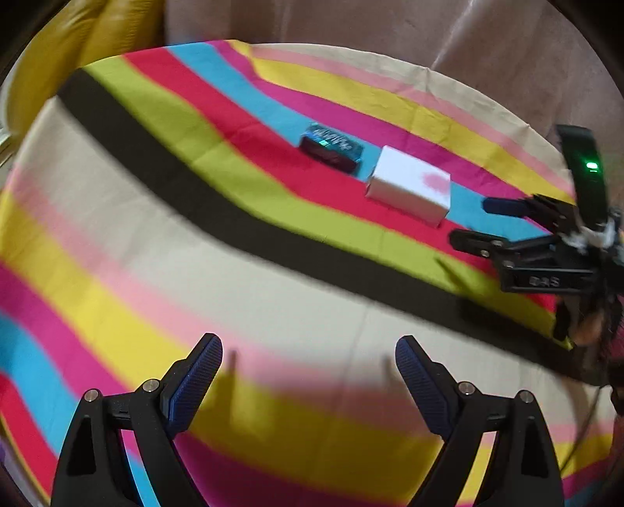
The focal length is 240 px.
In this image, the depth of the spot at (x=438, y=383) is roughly 7.1 cm.
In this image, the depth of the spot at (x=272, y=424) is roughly 10.3 cm.
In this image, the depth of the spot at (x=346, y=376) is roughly 12.3 cm.
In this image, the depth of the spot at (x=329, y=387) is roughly 11.8 cm.
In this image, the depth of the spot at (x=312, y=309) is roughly 14.7 cm.
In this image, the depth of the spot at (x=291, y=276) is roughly 15.9 cm.
